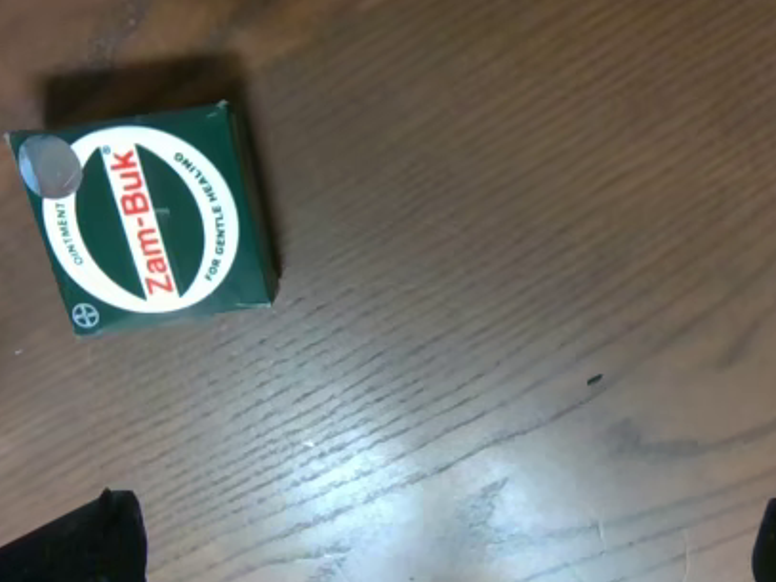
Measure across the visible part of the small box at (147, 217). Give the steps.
Real size ≈ 6.2 cm
Edges: (43, 234), (255, 200)
Apparent size = √((255 − 43)² + (234 − 200)²) = 215 px
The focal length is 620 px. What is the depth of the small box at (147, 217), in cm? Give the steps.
Depth = focal length × real size / apparent size = 620 × 6.2 / 215 = 17.9 cm
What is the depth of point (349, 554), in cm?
26.3
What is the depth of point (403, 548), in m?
0.265
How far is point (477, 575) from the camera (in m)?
0.275
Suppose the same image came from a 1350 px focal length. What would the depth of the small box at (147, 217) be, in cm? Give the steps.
Depth = focal length × real size / apparent size = 1350 × 6.2 / 215 = 38.9 cm
